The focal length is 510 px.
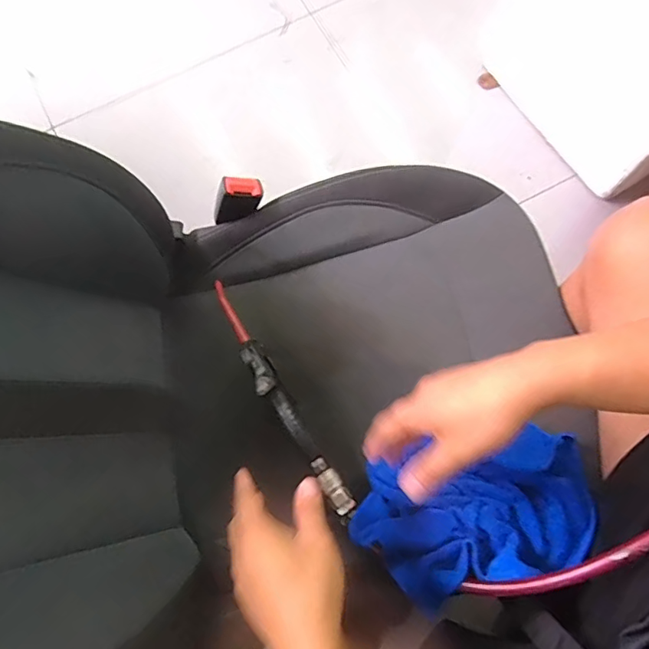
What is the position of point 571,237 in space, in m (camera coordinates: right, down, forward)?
(0.479, -0.167, 0.986)

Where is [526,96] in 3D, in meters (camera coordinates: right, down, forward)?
(0.406, -0.457, 1.027)

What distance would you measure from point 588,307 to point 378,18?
93.4cm

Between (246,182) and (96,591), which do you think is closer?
(96,591)

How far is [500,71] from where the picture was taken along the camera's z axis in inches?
41.01

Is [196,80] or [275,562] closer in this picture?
[275,562]

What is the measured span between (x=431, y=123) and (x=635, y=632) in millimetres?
1069

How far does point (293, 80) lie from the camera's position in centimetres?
115.8

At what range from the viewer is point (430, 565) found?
18.92 inches

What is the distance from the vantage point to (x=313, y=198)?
615 mm

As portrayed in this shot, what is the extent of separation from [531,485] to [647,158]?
0.629 m

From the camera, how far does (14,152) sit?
45.8cm

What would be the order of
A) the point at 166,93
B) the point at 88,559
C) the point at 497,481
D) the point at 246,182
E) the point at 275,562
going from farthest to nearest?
the point at 166,93 → the point at 246,182 → the point at 497,481 → the point at 88,559 → the point at 275,562

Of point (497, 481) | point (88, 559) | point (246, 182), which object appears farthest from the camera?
point (246, 182)

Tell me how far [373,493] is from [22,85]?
1.135 meters

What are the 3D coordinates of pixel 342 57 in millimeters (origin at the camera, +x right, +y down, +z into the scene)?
(40, -598, 1148)

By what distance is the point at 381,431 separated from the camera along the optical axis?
1.458 feet

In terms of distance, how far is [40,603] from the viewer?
380 mm

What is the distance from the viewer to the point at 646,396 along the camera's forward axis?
34.7 cm

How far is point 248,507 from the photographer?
1.395 ft

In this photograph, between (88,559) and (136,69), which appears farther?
(136,69)

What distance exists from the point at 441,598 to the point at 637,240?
37.0 cm

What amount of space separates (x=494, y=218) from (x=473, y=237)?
0.039 m
